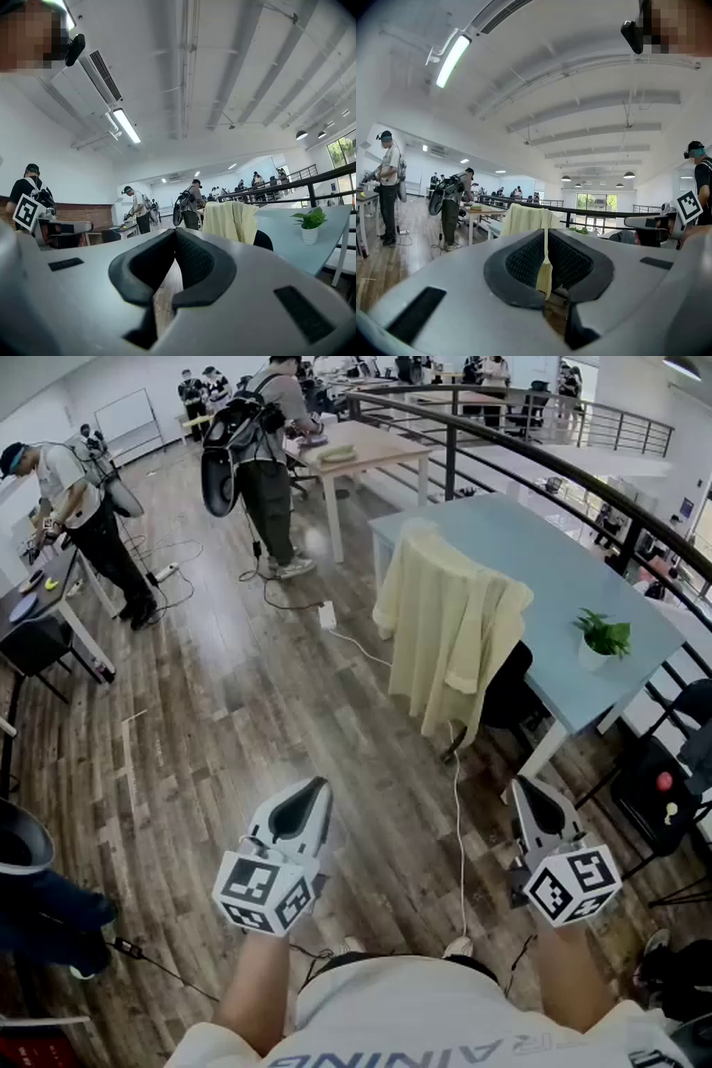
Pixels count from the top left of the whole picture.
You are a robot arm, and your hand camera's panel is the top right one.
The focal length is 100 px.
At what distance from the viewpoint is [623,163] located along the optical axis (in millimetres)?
4535

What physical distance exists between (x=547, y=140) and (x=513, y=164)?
6.156ft

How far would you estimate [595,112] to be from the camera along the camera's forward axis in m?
2.550

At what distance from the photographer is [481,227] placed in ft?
10.280

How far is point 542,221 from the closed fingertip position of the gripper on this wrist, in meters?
0.518

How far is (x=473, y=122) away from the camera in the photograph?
306.1 centimetres

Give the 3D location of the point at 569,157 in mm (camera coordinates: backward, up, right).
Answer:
(-5618, 1203, 1960)

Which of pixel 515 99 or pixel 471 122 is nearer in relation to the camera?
pixel 515 99

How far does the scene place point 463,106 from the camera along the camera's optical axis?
274.8 cm

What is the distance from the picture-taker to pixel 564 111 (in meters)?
2.646

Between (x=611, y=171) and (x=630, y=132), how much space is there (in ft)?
10.491

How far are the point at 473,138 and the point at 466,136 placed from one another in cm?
23.9

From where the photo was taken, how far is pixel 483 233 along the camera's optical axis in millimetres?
2725

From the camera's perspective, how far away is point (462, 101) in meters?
2.545

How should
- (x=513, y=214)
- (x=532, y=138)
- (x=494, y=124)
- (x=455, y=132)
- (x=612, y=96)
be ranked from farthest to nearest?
1. (x=532, y=138)
2. (x=494, y=124)
3. (x=455, y=132)
4. (x=612, y=96)
5. (x=513, y=214)

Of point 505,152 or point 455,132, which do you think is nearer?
point 455,132

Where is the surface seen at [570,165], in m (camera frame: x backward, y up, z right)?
(-6.333, 0.820, 2.294)

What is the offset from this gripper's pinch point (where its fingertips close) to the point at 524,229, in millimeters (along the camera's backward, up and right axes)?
(-491, -255, -82)

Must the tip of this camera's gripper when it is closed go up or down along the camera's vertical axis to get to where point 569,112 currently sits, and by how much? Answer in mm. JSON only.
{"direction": "up", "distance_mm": 1923}

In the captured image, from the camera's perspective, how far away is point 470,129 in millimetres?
3040

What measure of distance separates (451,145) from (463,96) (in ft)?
4.854

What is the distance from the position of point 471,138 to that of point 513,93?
1.971 meters

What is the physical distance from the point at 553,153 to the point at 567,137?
195.0cm

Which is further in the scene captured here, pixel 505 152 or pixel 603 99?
pixel 505 152

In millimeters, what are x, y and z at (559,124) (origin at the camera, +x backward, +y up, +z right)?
(-3562, 1984, 934)

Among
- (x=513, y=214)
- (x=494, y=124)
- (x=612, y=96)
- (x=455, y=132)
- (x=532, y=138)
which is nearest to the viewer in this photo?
(x=513, y=214)

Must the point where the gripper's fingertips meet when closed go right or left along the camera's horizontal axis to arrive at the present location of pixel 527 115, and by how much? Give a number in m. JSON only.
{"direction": "left", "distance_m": 0.278}
